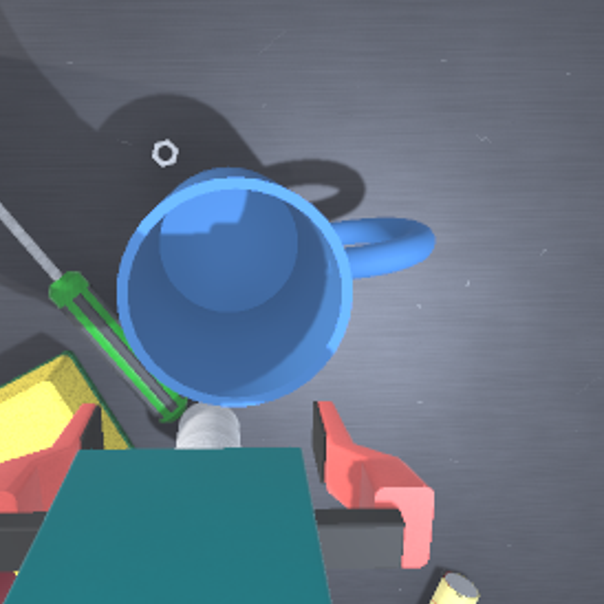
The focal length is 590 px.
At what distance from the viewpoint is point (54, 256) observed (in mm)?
248

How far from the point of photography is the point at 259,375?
0.185m

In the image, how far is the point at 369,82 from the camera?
249 mm

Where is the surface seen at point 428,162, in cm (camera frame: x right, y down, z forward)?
(5.3, -5.9, 26.1)

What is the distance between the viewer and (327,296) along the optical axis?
0.188 metres

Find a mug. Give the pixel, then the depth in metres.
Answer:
(247,285), 0.259 metres

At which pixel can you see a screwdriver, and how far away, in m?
(89,316), 0.239 m

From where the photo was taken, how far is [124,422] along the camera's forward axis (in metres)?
0.271

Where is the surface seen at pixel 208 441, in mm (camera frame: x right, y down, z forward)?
(-38, 57, 235)

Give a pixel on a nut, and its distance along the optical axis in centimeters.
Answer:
[159,159], 23.9 centimeters

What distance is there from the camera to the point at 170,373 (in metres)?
0.169

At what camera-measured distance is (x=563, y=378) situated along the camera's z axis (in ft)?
0.971

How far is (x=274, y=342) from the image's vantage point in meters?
0.209
